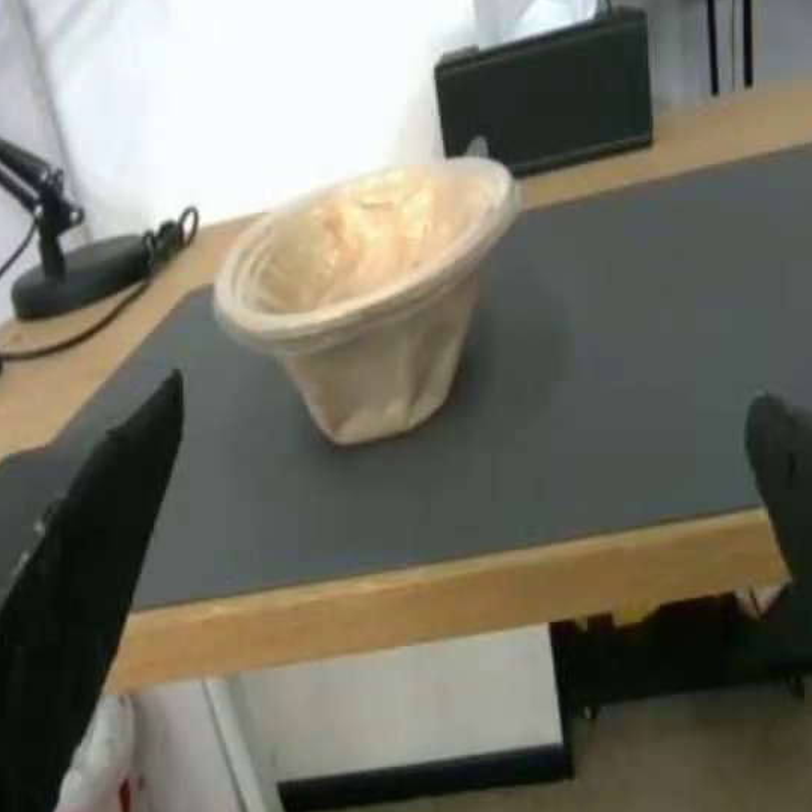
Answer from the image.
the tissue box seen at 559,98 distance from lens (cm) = 67.5
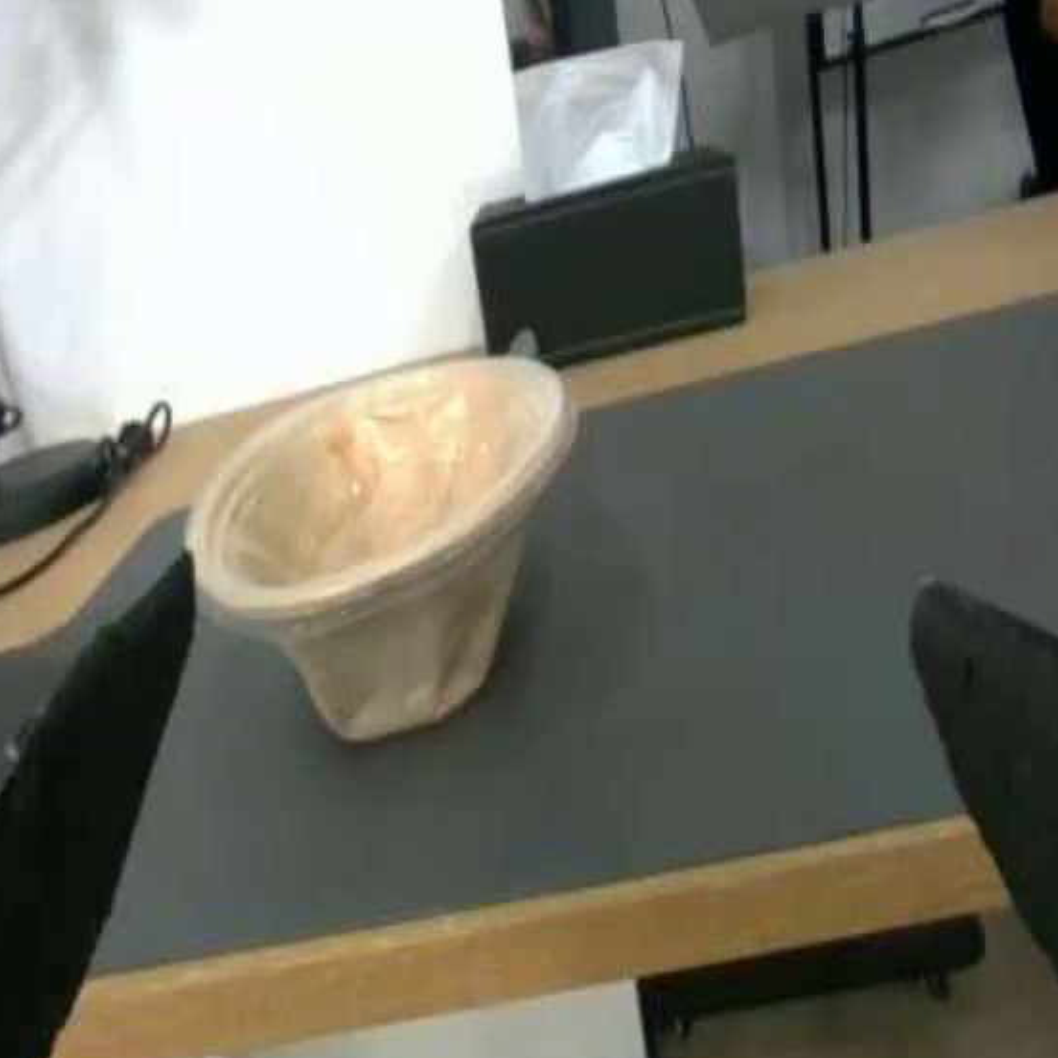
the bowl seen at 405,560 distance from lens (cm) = 28.4
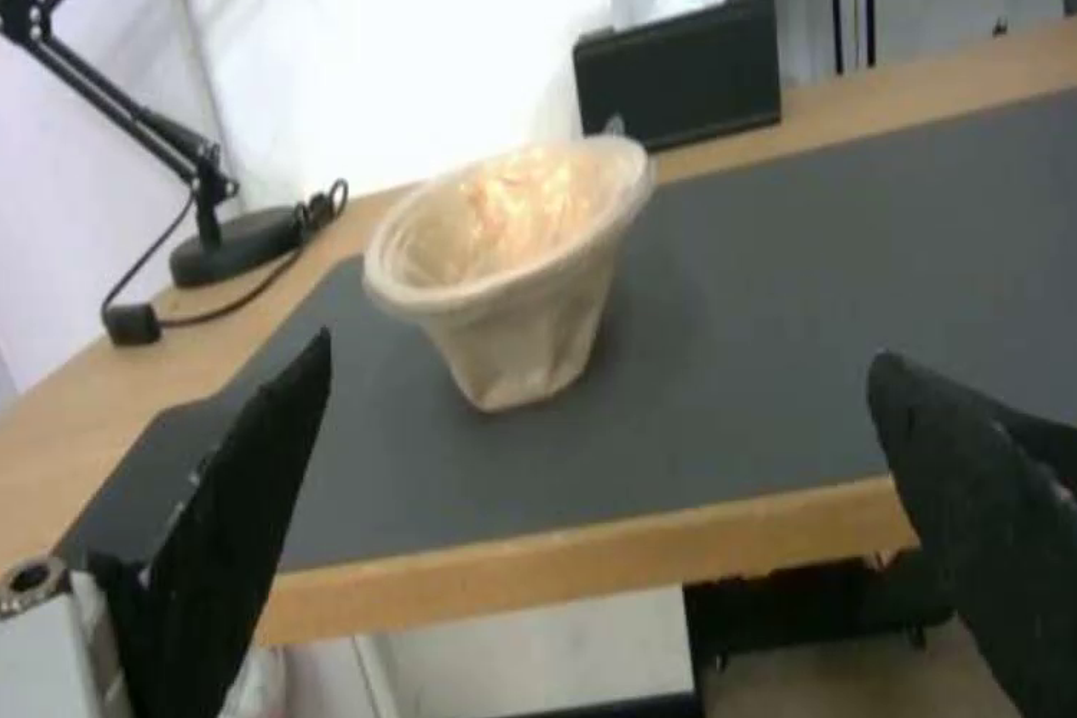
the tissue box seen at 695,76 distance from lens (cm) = 67.5
